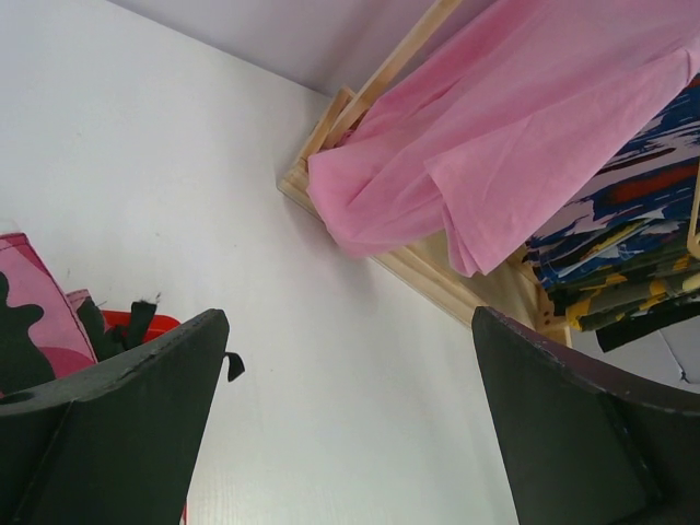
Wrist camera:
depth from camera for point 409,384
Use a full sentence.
Point 409,384 is at a depth of 52.7 centimetres.
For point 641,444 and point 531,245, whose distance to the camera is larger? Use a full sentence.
Between point 641,444 and point 531,245, the more distant from the lens is point 531,245.
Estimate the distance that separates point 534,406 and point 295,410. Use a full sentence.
The Euclidean distance from point 534,406 to point 295,410 measures 35.2 centimetres.
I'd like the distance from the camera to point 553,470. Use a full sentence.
Relative to the camera, point 553,470 sits at a depth of 8.9 centimetres.
